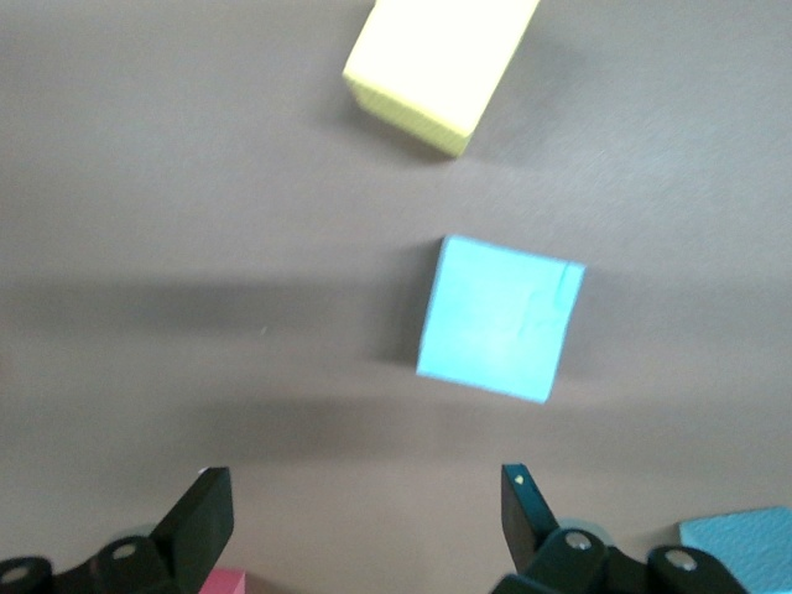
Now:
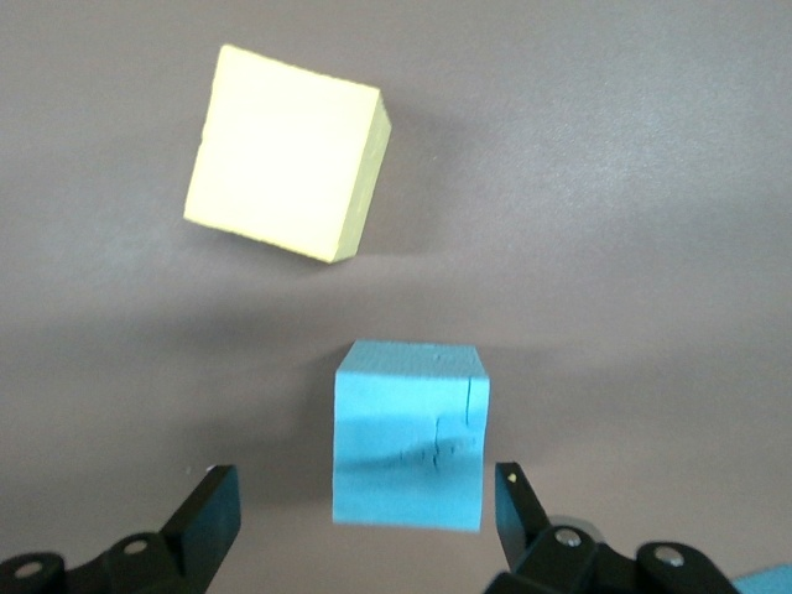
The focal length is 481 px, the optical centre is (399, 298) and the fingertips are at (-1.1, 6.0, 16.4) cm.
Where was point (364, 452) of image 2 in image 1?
[459, 314]
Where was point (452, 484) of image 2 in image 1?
[531, 356]
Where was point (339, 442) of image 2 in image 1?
[438, 302]
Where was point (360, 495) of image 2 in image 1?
[446, 353]
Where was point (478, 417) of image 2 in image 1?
[566, 300]
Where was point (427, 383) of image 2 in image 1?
[530, 259]
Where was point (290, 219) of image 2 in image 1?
[440, 91]
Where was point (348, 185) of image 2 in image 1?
[498, 69]
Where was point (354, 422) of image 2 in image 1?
[456, 285]
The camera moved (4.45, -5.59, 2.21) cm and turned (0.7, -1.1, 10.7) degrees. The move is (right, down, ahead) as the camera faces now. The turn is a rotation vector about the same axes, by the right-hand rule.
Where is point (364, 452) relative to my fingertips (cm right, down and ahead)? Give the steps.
In image 1: (459, 314)
Lens distortion: small
With the camera's turn undone = (459, 314) rotated by (-0.7, 1.1, -10.7) degrees = (471, 308)
Shift in y = 308 - 452 = -144 px
Pixels from centre = 308 - 298 = 10 px
Depth = (focal length * move down - pixels from centre * move ahead) / shift = (481 * (-5.59) - 10 * 2.21) / (-144) = (-2688.79 - 22.1) / (-144) = -2710.89 / (-144) = 18.8 cm
Right of the camera = (x - centre x) * depth / focal length = (364 - 399) * 18.8 / 481 = -1.4 cm
Down from the camera = (y - centre y) * depth / focal length = (452 - 298) * 18.8 / 481 = 6.0 cm
Offset = (right, down, depth) - fingertips = (-1.4, 6.0, 18.8) - (-1.1, 6.0, 16.4) = (-0.3, 0.0, 2.4) cm
Is that point where the fingertips would close? no
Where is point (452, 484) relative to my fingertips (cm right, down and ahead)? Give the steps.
In image 1: (531, 356)
Lens distortion: small
With the camera's turn undone = (531, 356) rotated by (-0.7, 1.1, -10.7) degrees = (550, 336)
Shift in y = 336 - 484 = -148 px
Pixels from centre = 336 - 298 = 38 px
Depth = (focal length * move down - pixels from centre * move ahead) / shift = (481 * (-5.59) - 38 * 2.21) / (-148) = (-2688.79 - 83.98) / (-148) = -2772.77 / (-148) = 18.7 cm
Right of the camera = (x - centre x) * depth / focal length = (452 - 399) * 18.7 / 481 = 2.1 cm
Down from the camera = (y - centre y) * depth / focal length = (484 - 298) * 18.7 / 481 = 7.2 cm
Offset = (right, down, depth) - fingertips = (2.1, 7.2, 18.7) - (-1.1, 6.0, 16.4) = (3.2, 1.2, 2.3) cm
Is that point where the fingertips would close? no
